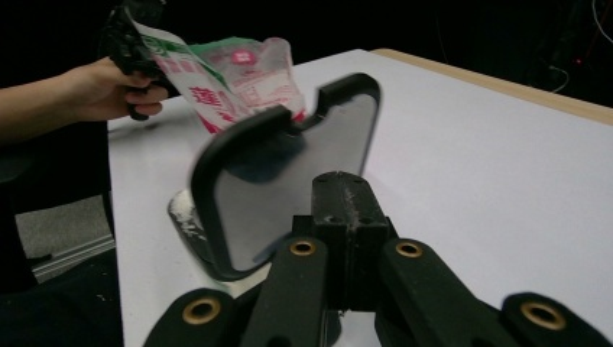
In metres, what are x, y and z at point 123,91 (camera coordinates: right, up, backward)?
(-0.232, 0.104, -0.398)

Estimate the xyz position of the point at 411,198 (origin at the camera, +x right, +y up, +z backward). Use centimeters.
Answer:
(9.4, -2.3, -28.2)

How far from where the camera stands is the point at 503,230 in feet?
0.793

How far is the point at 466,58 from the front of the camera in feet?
4.584

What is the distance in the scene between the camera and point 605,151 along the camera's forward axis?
0.998ft

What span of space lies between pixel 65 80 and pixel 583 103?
659mm

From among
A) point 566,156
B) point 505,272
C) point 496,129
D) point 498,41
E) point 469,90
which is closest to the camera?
point 505,272

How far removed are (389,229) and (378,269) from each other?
0.037ft

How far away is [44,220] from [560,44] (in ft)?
8.139

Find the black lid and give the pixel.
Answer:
[289,166]

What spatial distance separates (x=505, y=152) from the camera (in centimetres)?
32.0

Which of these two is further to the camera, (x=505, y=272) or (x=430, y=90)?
(x=430, y=90)

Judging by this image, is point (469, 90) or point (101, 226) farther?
point (101, 226)

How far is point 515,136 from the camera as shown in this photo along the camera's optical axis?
34.1cm

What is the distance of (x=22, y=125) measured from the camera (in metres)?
0.379

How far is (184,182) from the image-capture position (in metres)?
0.341

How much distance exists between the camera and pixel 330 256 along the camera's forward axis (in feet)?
0.259

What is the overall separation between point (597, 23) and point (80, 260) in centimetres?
230.4
